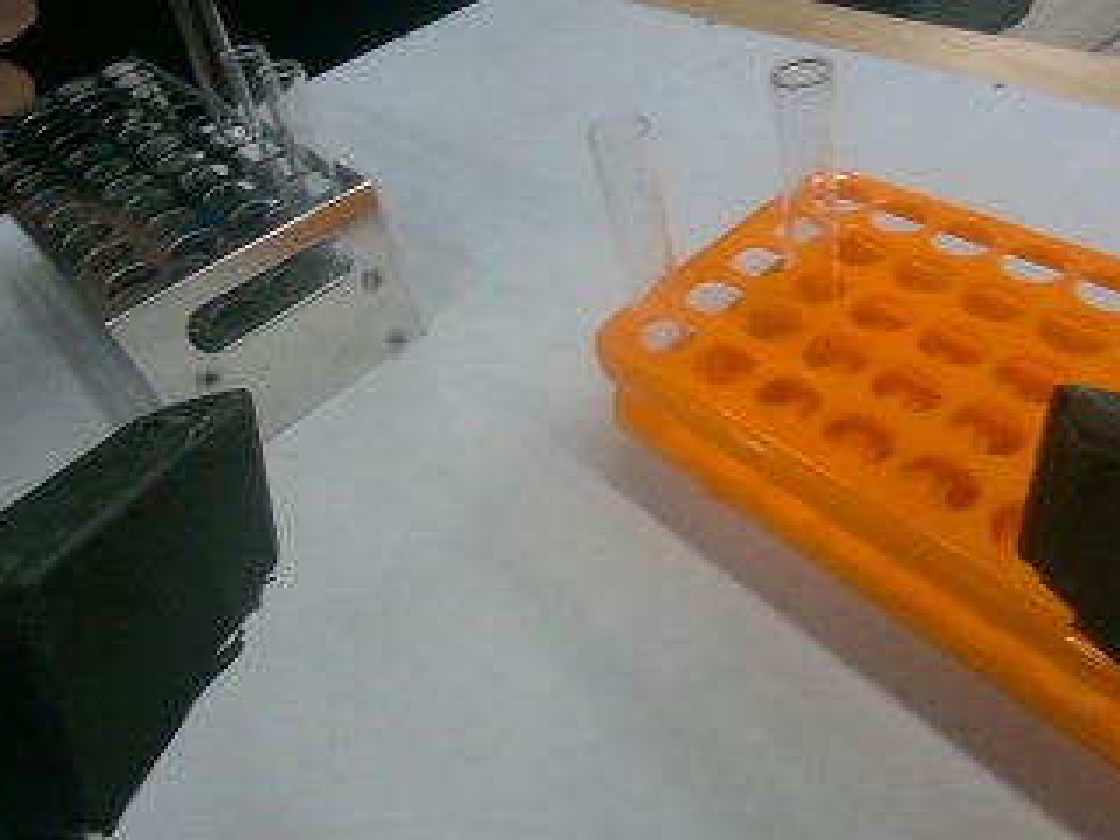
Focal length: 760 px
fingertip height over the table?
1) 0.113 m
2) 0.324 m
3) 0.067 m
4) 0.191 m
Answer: 1) 0.113 m
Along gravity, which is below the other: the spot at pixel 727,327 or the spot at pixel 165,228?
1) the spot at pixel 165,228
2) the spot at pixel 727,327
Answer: 2) the spot at pixel 727,327
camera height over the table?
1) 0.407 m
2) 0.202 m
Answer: 2) 0.202 m
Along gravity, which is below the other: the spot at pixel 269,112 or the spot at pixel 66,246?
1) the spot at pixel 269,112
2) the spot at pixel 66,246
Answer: 2) the spot at pixel 66,246
